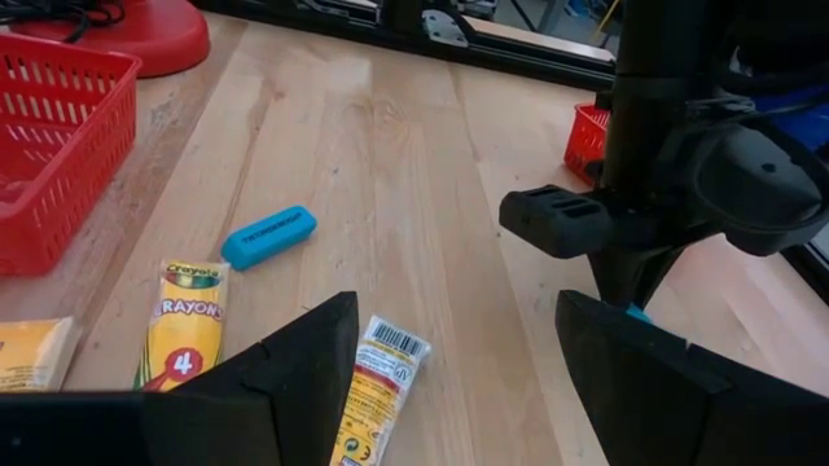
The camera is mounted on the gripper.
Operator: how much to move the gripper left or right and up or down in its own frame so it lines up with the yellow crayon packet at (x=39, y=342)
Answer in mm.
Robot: left: 168 mm, down: 47 mm
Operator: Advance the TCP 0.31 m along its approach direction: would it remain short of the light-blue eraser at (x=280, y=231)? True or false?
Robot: false
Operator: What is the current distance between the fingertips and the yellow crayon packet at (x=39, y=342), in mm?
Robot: 182 mm
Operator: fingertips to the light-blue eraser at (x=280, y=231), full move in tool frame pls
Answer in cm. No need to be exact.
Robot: left: 10 cm, down: 3 cm, forward: 15 cm
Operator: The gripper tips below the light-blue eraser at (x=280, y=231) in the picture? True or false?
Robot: true
